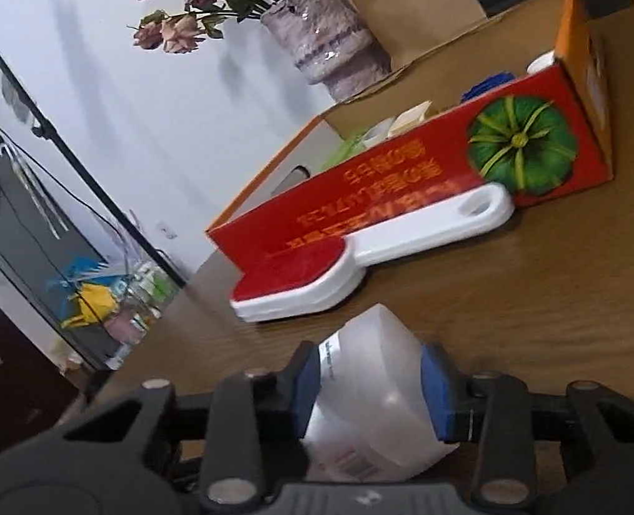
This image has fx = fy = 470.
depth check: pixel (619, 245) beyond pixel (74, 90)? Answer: No.
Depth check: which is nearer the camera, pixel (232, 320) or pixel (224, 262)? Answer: Pixel (232, 320).
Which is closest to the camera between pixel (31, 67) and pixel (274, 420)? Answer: Pixel (274, 420).
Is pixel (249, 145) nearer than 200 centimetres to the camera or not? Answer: Yes.
